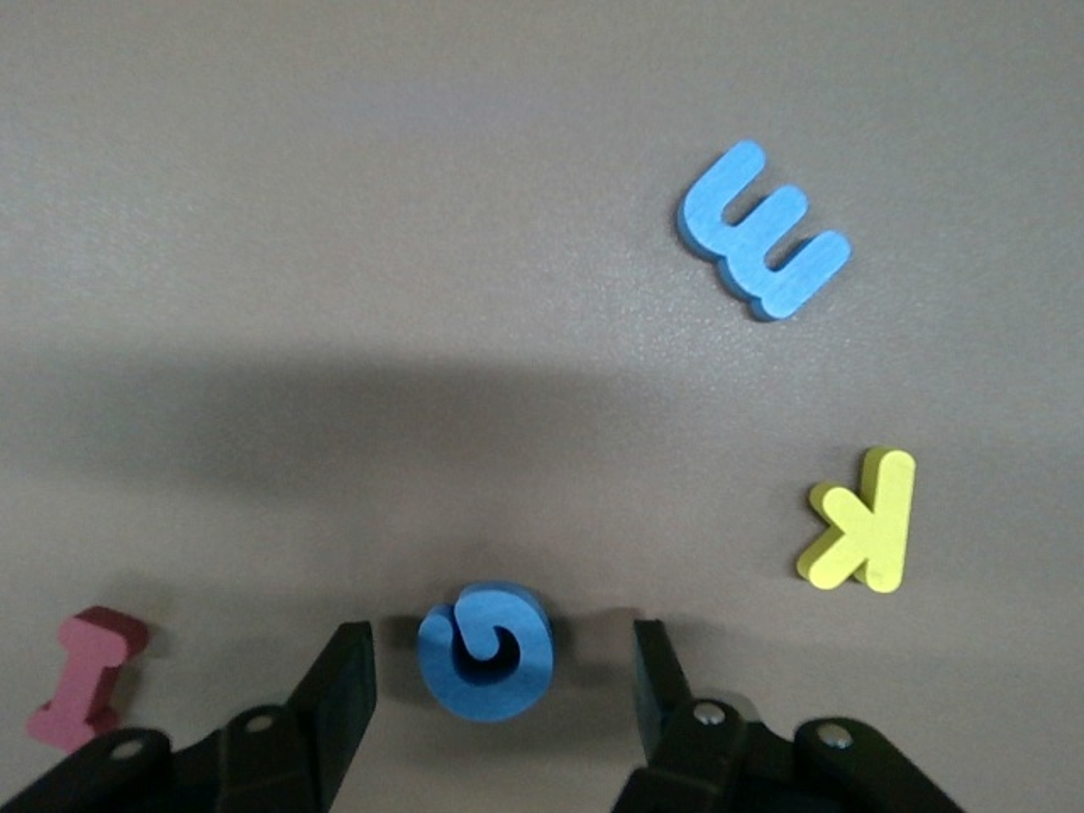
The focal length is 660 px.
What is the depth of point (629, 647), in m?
0.159
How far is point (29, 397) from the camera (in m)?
0.154
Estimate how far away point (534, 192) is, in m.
0.152
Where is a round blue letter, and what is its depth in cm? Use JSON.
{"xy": [486, 651], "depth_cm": 15.4}
